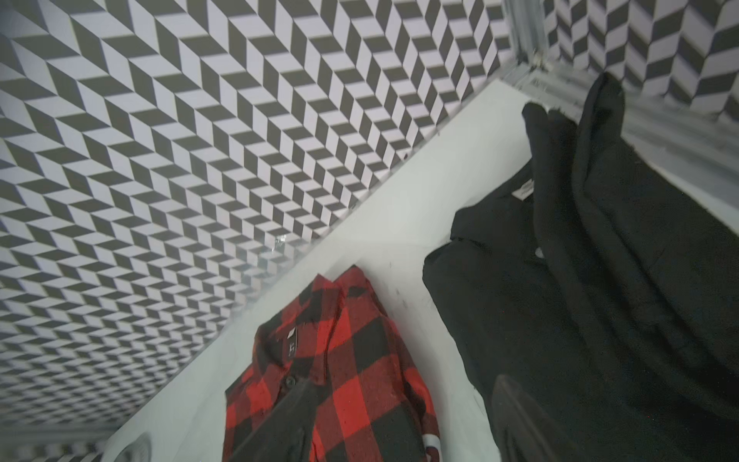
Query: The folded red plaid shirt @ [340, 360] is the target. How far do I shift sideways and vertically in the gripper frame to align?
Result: left: 37 mm, then down: 139 mm
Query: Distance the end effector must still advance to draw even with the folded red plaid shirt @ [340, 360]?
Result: 120 mm
